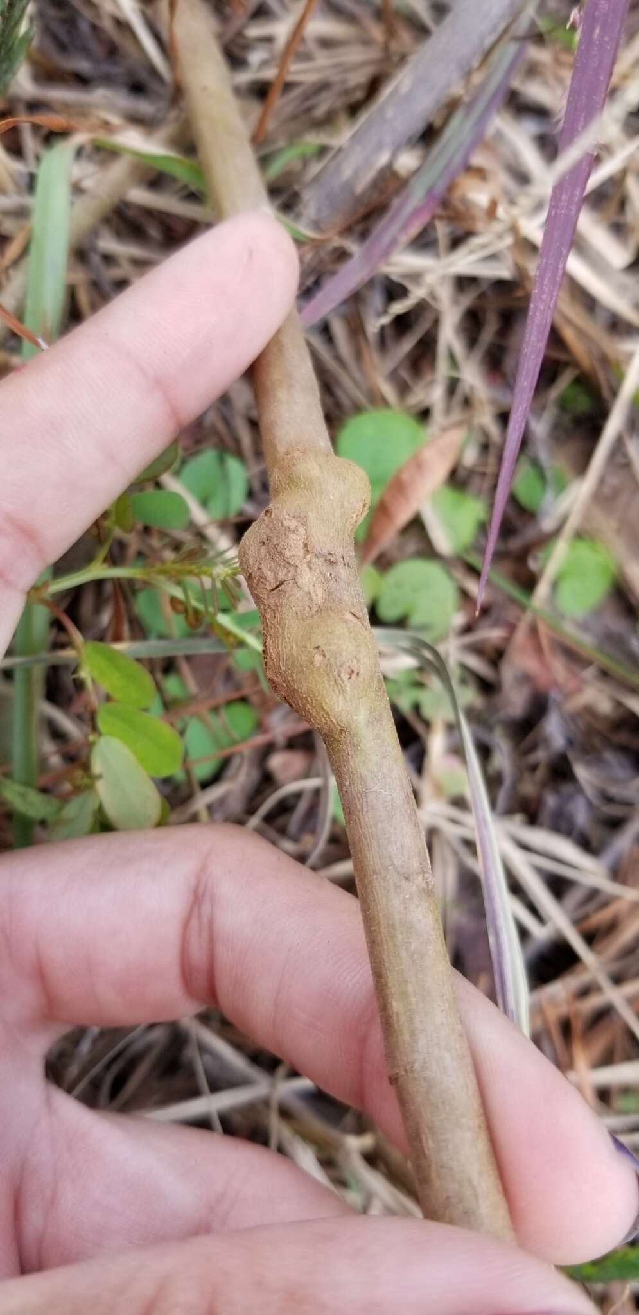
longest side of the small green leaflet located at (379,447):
20 mm.
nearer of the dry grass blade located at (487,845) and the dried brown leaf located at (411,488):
The dry grass blade.
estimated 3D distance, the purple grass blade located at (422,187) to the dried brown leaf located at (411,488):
43 mm.
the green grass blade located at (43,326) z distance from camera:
171 mm.
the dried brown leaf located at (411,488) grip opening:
6 mm.
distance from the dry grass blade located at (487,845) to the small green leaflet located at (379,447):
64 mm.
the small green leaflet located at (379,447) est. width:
12 mm.
